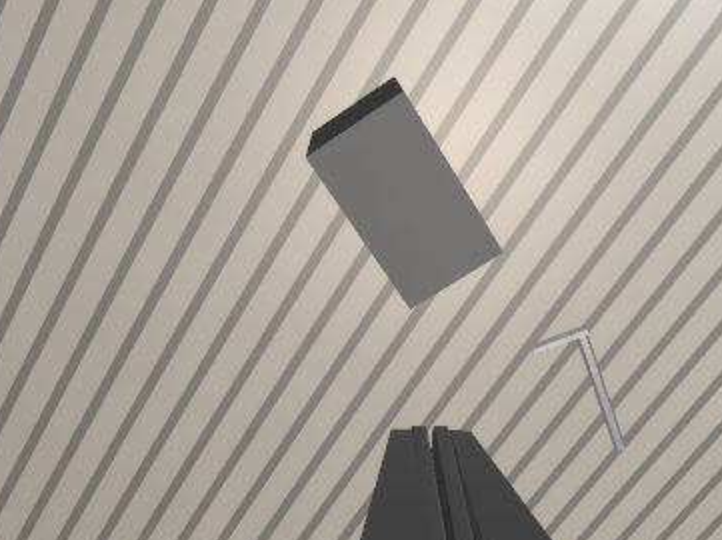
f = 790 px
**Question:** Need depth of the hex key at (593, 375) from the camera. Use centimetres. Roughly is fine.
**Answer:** Around 43 centimetres.

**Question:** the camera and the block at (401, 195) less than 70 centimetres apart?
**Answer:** Yes.

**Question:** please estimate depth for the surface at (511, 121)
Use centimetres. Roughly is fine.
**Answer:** Around 40 centimetres.

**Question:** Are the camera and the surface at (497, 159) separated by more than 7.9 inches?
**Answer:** Yes.

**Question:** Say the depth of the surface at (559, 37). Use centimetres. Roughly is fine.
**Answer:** Around 38 centimetres.

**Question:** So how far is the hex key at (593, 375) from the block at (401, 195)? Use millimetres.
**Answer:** Around 174 millimetres.

